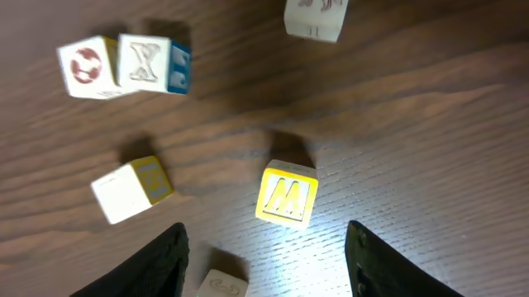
End effector frame, image vertical: up or down toward the pale cube at (87, 57)? Answer in a sentence.
Answer: For pointing at the pale cube at (87, 57), the required shift in the wrist image is up.
What's the along-axis gap between the gripper tips and the blue-faced cube at (154, 58)? Answer in a sentence.
Answer: Along the gripper's pointing direction, the blue-faced cube at (154, 58) lies ahead of the fingertips by 0.083 m.
gripper pushed 0.078 m where it points... still short of the pale yellow block at (289, 182)? (Y/N)
Answer: N
How far should the fingers shift up or down, in the wrist frame, to be in line with the blue-faced cube at (154, 58)? Answer in a sentence.
Answer: In the gripper frame, the vertical correction needed to align with the blue-faced cube at (154, 58) is 0.055 m up.
The pale yellow block at (289, 182) — left of the gripper or not? (Y/N)
Answer: N
